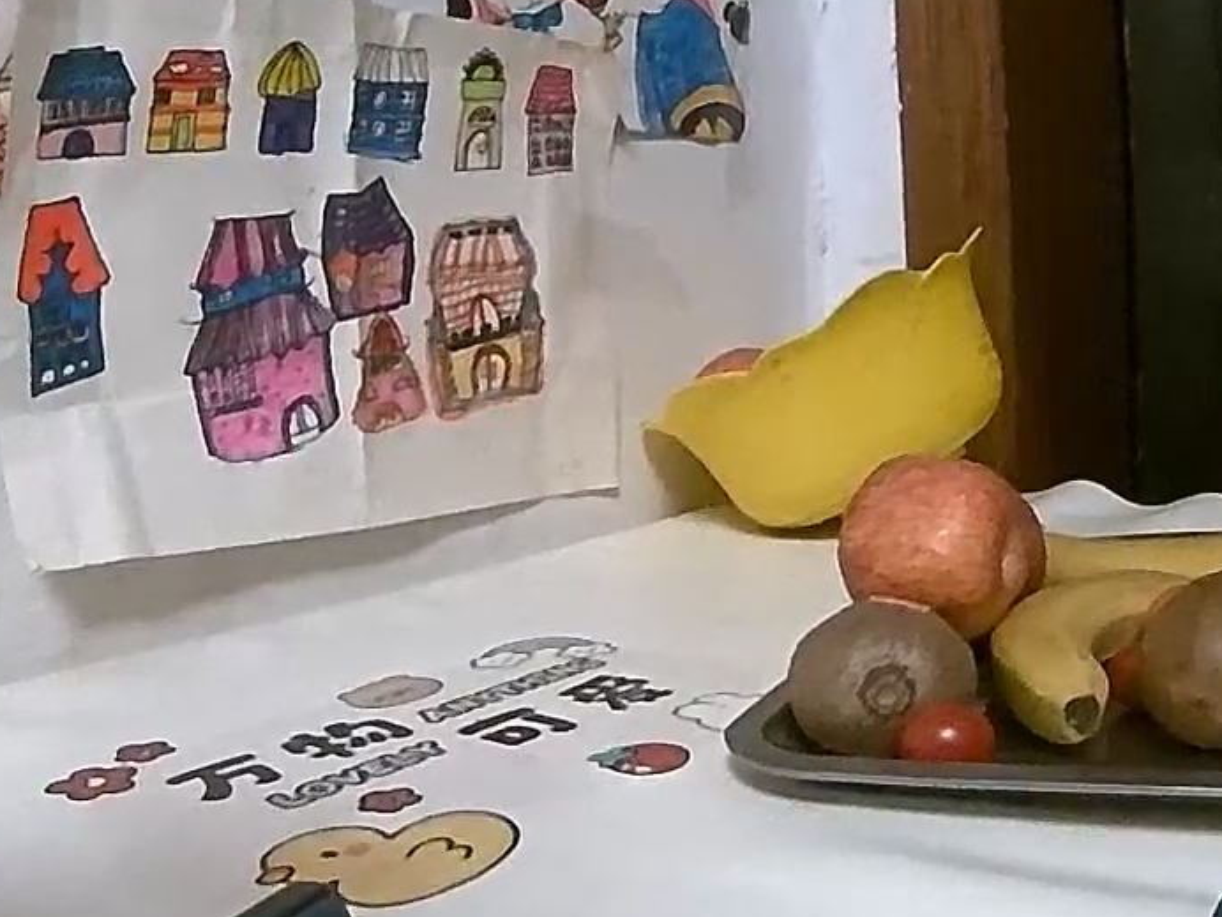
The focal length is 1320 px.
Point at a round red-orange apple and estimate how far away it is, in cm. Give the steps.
Position in the image: (938, 534)
Opposite edges: (847, 506), (1042, 576)
Apparent size = sqrt((1042 - 847)**2 + (576 - 506)**2) = 207 px
True size ~ 7.0 cm
Depth = focal length * true size / apparent size = 1320 * 7.0 / 207 = 44.6 cm
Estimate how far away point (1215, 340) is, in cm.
100.2
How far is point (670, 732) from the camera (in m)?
0.431
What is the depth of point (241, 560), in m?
0.566
